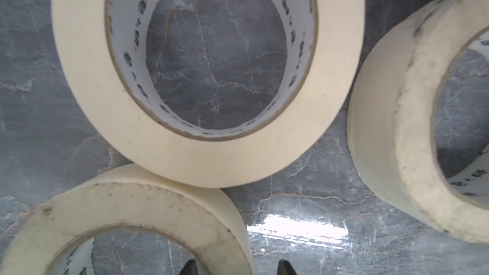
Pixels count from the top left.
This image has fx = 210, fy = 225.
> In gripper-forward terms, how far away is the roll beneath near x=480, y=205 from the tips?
approx. 14 mm
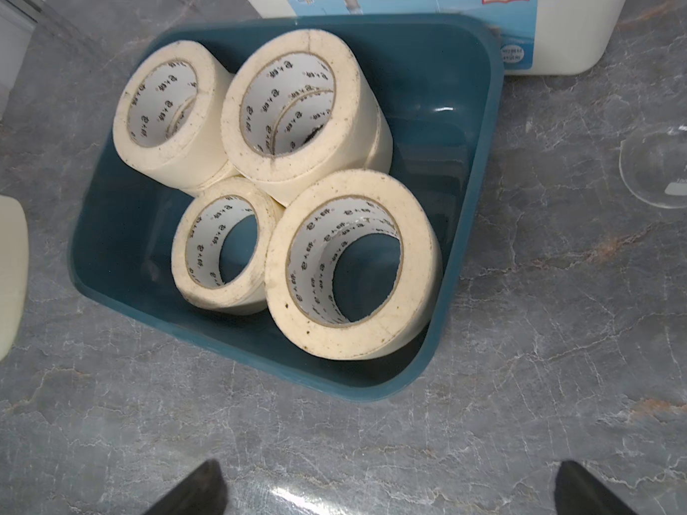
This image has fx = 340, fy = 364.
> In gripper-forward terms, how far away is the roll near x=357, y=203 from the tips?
approx. 160 mm
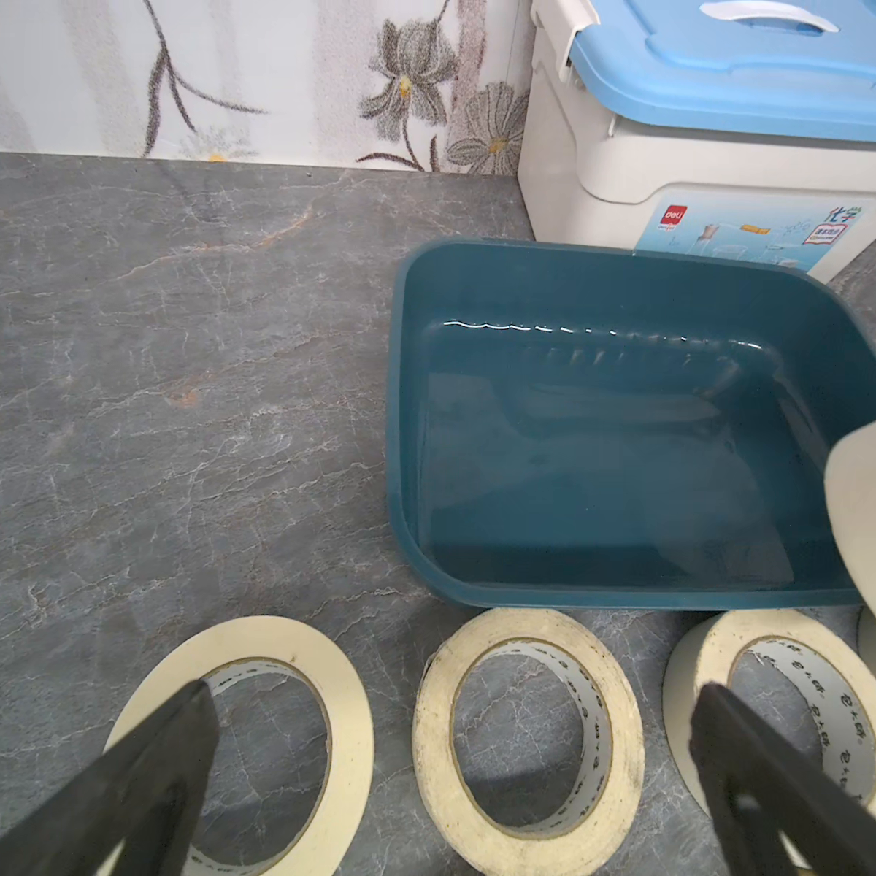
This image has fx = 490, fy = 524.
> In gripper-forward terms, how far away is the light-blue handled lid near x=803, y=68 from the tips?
approx. 328 mm
